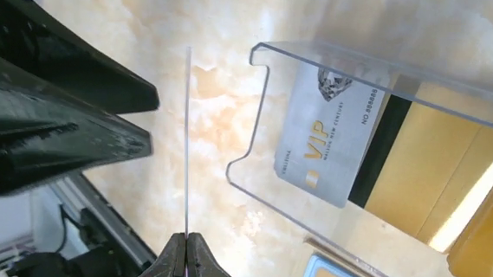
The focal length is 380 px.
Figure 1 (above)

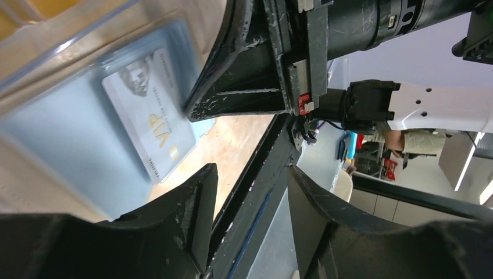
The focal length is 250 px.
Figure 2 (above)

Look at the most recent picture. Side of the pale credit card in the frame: left.
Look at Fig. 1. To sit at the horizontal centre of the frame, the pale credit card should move left.
